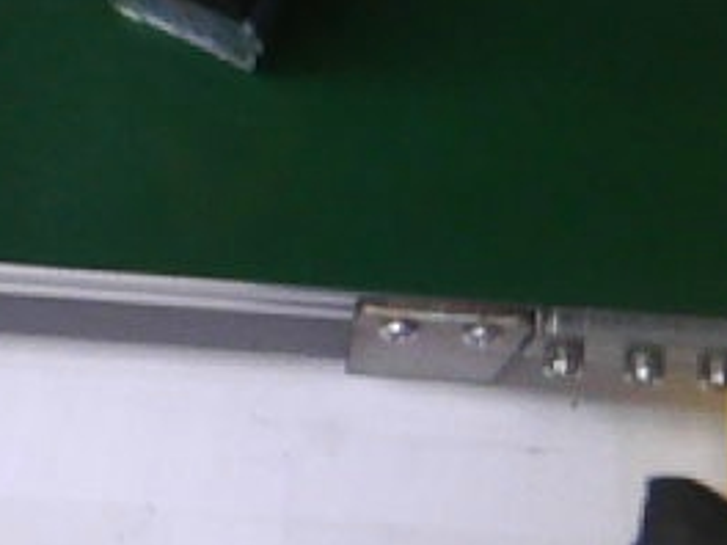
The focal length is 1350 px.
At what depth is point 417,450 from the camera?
0.324 meters

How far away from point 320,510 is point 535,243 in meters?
0.093

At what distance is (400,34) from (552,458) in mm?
111

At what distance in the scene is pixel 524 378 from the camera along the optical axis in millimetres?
326

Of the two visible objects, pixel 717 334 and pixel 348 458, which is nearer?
pixel 717 334

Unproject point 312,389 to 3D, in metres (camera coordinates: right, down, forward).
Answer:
(-0.012, 0.028, 0.326)

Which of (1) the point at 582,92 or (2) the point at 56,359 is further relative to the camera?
(2) the point at 56,359

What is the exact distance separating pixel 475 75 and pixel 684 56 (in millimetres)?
40

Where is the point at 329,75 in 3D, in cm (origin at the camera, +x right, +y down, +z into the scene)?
(-0.7, -3.9, 26.9)

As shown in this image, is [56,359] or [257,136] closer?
[257,136]

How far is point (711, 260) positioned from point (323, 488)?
107 mm

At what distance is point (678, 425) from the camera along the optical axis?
1.078 feet

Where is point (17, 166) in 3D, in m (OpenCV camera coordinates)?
(-0.068, -0.021, 0.261)

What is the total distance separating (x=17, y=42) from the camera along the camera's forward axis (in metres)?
0.267

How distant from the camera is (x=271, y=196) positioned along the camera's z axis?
263mm

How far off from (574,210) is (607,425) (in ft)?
0.262

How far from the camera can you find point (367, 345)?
0.291 metres

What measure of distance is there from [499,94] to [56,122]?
0.087m

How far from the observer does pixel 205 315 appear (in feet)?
0.879

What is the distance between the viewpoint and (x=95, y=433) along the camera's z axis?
1.053 feet

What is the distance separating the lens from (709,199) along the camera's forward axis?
0.876 ft
